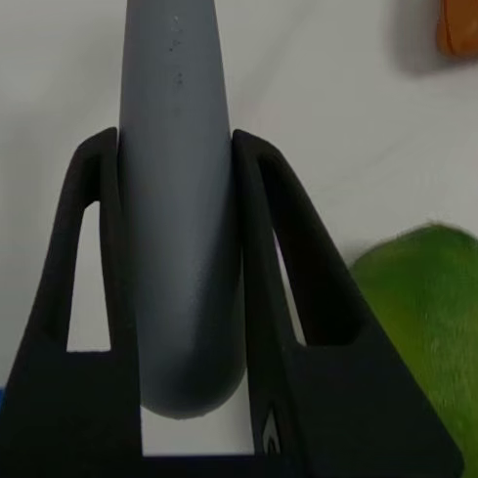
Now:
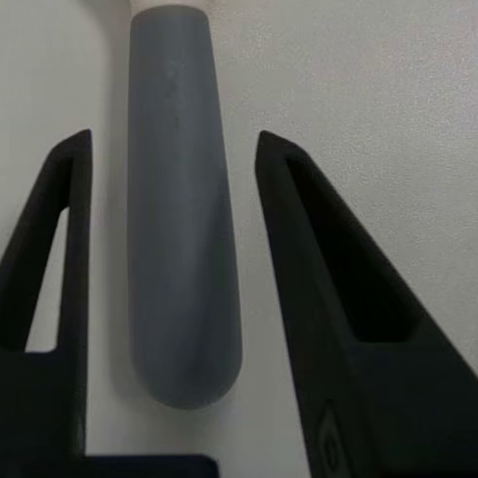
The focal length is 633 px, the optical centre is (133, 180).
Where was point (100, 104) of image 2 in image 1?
[86, 99]
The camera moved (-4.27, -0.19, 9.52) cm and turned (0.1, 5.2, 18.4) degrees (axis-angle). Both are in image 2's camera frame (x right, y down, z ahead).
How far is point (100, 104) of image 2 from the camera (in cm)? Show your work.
Same point in image 1: (86, 99)
Lens distortion: small
Without the rotation = (86, 99) rotated by (-0.1, -5.2, -18.4) degrees = (5, 128)
Disparity in x = 5 − 100 = -95 px
Pixels from centre = 5 − 133 = -128 px
Depth = (focal length × move right − pixels from centre × move ahead) ÷ disparity = (633 × (-4.27) − (-128) × 9.52) ÷ (-95) = (-2702.91 − (-1218.56)) ÷ (-95) = -1484.35 ÷ (-95) = 15.6 cm
